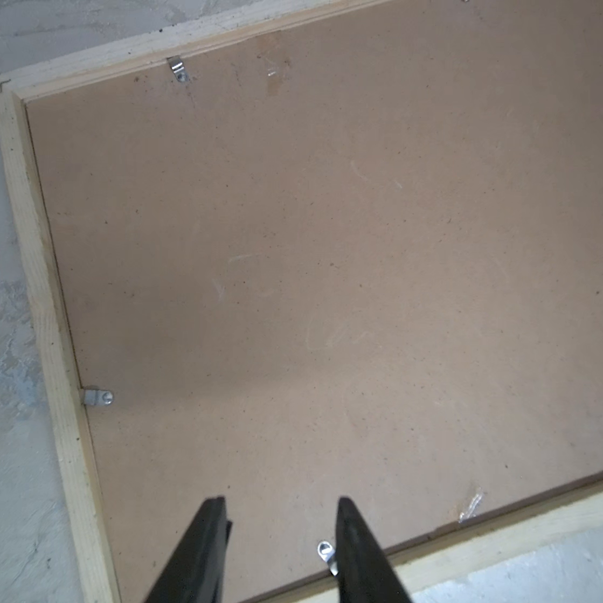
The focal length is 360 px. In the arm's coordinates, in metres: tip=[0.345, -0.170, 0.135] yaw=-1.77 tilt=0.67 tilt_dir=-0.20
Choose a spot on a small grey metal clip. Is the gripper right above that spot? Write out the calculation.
Small grey metal clip: pixel (177, 66)
Spot straight below the gripper: (275, 450)
Error right in the picture ~ -0.067 m
Error up in the picture ~ 0.240 m
Picture right, in the arm's axes = (cos(yaw), sin(yaw)) = (cos(-1.77), sin(-1.77)) = (-0.198, -0.980)
Picture up, in the arm's axes = (-sin(yaw), cos(yaw)) = (0.980, -0.198)
Move = error right * picture right + error up * picture up = -0.067 * (-0.198, -0.980) + 0.240 * (0.980, -0.198) = (0.248, 0.018) m
Goal = tip + move = (0.345, -0.170) + (0.248, 0.018) = (0.593, -0.152) m
Distance to move = sqrt(0.248**2 + 0.018**2) = 0.249 m
Lined up (within 0.02 m)? 0.249 >= 0.02, so no
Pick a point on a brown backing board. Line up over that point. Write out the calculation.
Brown backing board: pixel (378, 375)
Spot straight below the gripper: (275, 450)
Error right in the picture ~ 0.062 m
Error up in the picture ~ 0.040 m
Picture right, in the arm's axes = (cos(yaw), sin(yaw)) = (cos(-1.77), sin(-1.77)) = (-0.198, -0.980)
Picture up, in the arm's axes = (-sin(yaw), cos(yaw)) = (0.980, -0.198)
Move = error right * picture right + error up * picture up = 0.062 * (-0.198, -0.980) + 0.040 * (0.980, -0.198) = (0.027, -0.069) m
Goal = tip + move = (0.345, -0.170) + (0.027, -0.069) = (0.372, -0.239) m
Distance to move = sqrt(0.027**2 + (-0.069)**2) = 0.074 m
Already lined up (within 0.02 m)? 0.074 >= 0.02, so no
